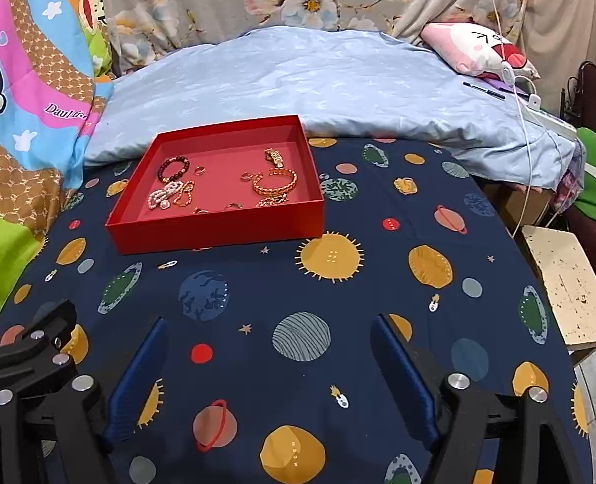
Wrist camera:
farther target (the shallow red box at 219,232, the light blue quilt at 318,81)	light blue quilt
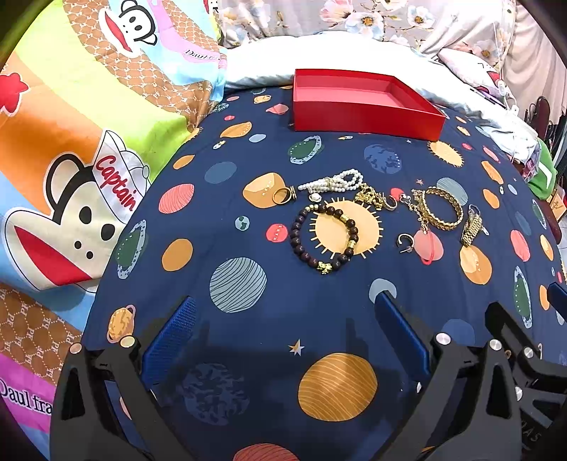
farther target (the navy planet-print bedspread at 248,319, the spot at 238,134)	spot at 238,134
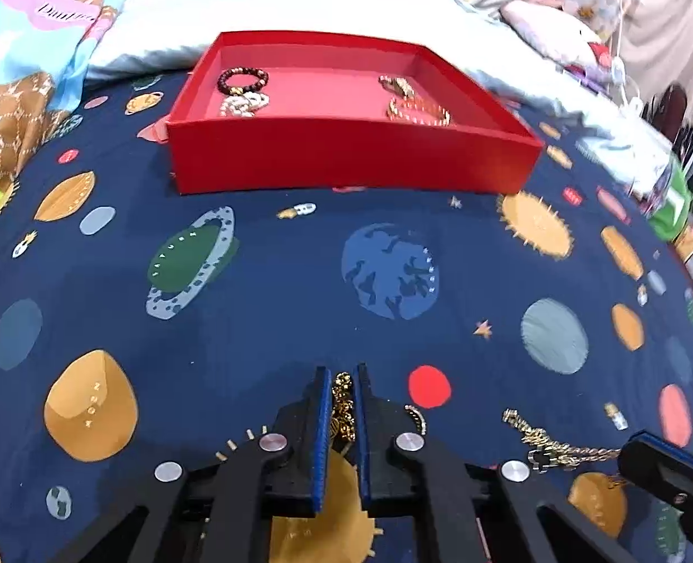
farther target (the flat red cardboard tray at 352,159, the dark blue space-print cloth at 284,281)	flat red cardboard tray
